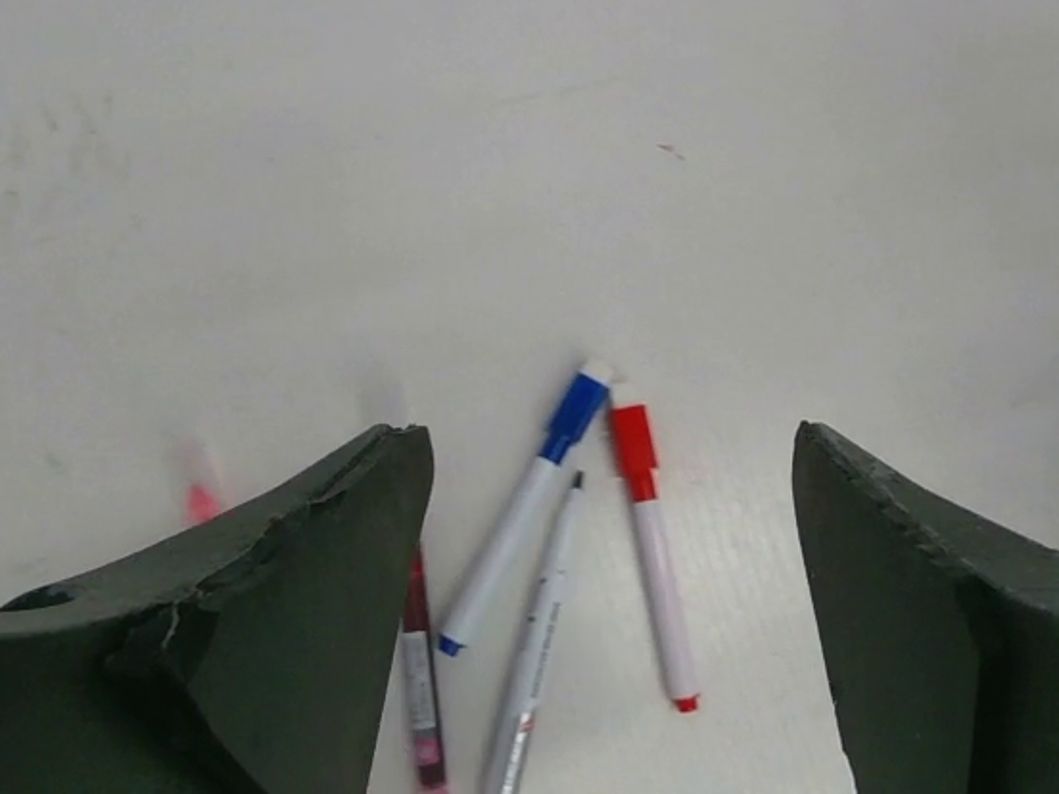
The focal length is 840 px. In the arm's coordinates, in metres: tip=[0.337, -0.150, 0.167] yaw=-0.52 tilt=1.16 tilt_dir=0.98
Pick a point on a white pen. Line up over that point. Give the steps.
White pen: pixel (511, 741)
Going straight down, the gripper lands at: (542, 509)
Offset right in the picture ≈ -0.008 m
Offset up in the picture ≈ -0.073 m
Picture right, in the arm's axes = (cos(yaw), sin(yaw)) = (cos(-0.52), sin(-0.52)) = (0.868, -0.497)
Picture up, in the arm's axes = (-sin(yaw), cos(yaw)) = (0.497, 0.868)
Move = offset right × picture right + offset up × picture up = -0.008 × (0.868, -0.497) + (-0.073) × (0.497, 0.868) = (-0.043, -0.059) m
Target = tip + move = (0.337, -0.150) + (-0.043, -0.059) = (0.294, -0.209) m
Length of the move = √((-0.043)² + (-0.059)²) = 0.073 m
Already lined up (within 0.02 m)? 0.073 ≥ 0.02, so no
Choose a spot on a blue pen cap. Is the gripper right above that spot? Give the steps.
Blue pen cap: pixel (589, 386)
Going straight down, the gripper lands at: (542, 509)
Offset right in the picture ≈ 0.015 m
Offset up in the picture ≈ 0.042 m
Picture right, in the arm's axes = (cos(yaw), sin(yaw)) = (cos(-0.52), sin(-0.52)) = (0.868, -0.497)
Picture up, in the arm's axes = (-sin(yaw), cos(yaw)) = (0.497, 0.868)
Move = offset right × picture right + offset up × picture up = 0.015 × (0.868, -0.497) + 0.042 × (0.497, 0.868) = (0.034, 0.029) m
Target = tip + move = (0.337, -0.150) + (0.034, 0.029) = (0.371, -0.121) m
Length of the move = √(0.034² + 0.029²) = 0.045 m
Lined up (within 0.02 m)? 0.045 ≥ 0.02, so no
